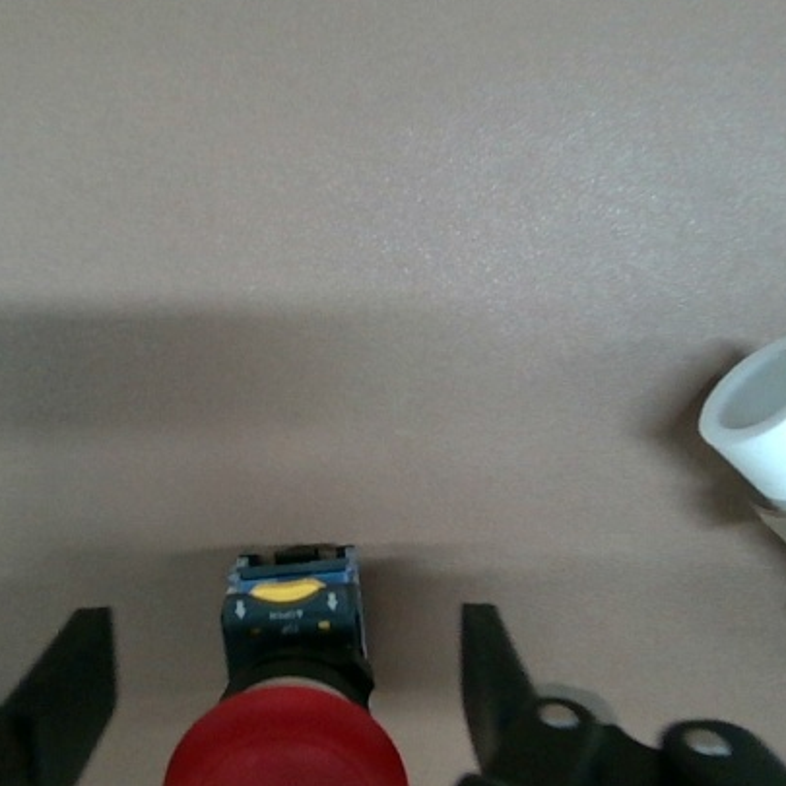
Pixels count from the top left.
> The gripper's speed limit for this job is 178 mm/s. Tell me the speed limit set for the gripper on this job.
The gripper's speed limit is 178 mm/s.
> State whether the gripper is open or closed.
It is open.
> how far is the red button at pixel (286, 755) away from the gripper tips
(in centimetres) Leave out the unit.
5.5
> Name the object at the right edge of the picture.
A white, hollow, tube-like object
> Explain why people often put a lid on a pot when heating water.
A lid traps heat and steam, so the water boils sooner and less energy is wasted.
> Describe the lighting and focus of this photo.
The lighting is dim and uneven with soft shadows, and the picture is slightly soft and grainy.
